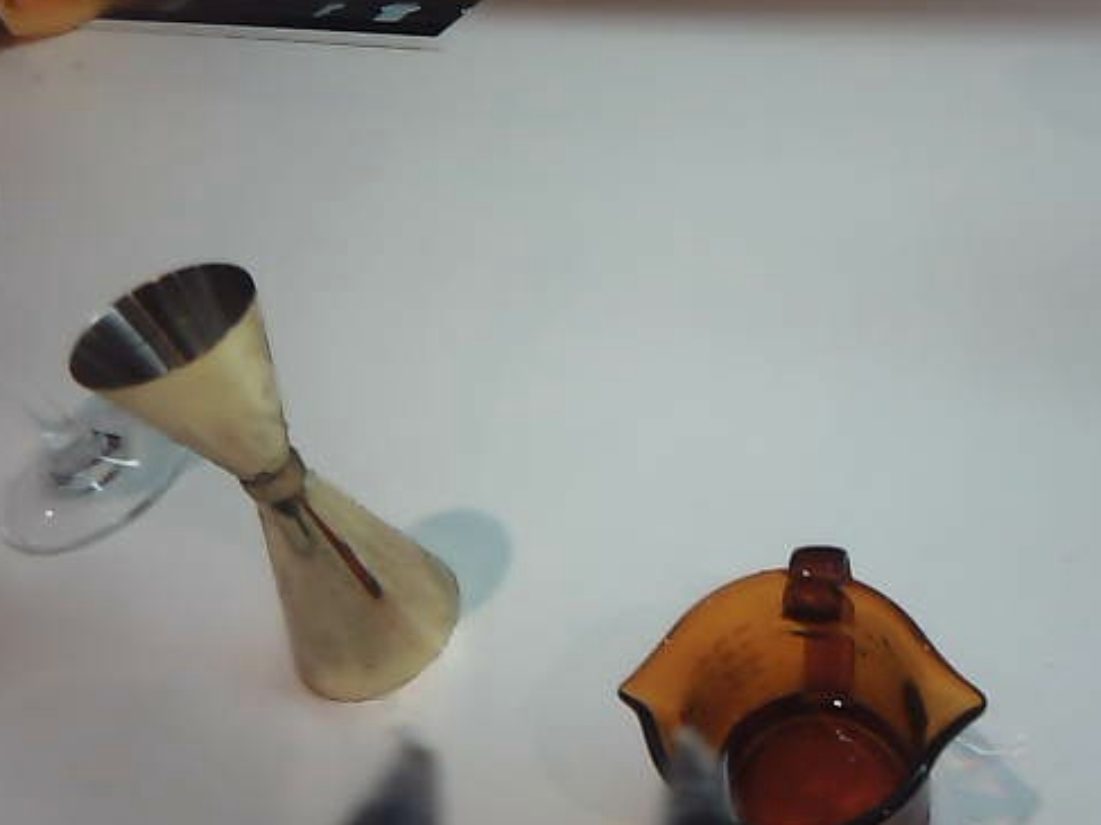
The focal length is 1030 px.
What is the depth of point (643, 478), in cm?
33.6
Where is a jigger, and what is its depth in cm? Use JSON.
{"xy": [177, 351], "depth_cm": 24.4}
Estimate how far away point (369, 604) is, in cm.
28.9
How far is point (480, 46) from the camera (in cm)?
61.0
